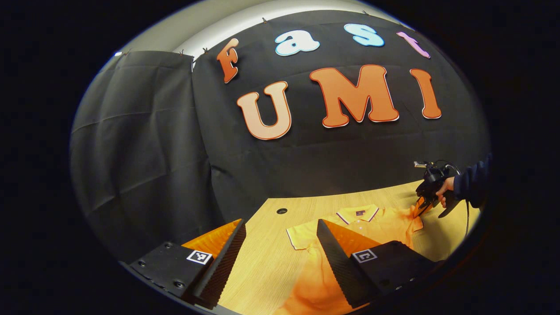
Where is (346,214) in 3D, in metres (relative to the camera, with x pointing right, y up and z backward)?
(0.289, -0.279, -0.522)

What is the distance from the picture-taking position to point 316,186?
2.476 feet

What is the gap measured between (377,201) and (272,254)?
21.35 inches

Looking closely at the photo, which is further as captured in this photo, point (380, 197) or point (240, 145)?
point (240, 145)

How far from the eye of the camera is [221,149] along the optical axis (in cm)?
85.1

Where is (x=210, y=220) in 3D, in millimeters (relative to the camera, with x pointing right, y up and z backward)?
(-449, -460, -752)

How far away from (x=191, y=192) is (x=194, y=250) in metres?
0.802

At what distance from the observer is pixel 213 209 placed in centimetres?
79.8

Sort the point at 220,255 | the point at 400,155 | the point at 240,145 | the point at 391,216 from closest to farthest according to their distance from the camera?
the point at 220,255 < the point at 391,216 < the point at 400,155 < the point at 240,145

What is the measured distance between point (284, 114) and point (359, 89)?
0.401 metres

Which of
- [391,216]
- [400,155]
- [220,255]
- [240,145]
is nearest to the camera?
[220,255]

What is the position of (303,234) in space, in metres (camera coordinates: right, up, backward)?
(0.093, -0.341, -0.474)

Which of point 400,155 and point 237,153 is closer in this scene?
point 400,155

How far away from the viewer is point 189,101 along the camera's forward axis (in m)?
0.769

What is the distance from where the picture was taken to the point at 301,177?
2.497 feet

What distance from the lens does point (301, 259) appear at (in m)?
0.342

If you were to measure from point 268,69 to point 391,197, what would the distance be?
98.1cm

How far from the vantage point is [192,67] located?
0.755 m

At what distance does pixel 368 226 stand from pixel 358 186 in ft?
1.062

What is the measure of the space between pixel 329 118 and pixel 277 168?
1.349ft

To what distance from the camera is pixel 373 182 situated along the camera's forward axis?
0.643 m

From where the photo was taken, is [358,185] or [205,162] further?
[205,162]

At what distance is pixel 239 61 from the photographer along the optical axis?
641 millimetres
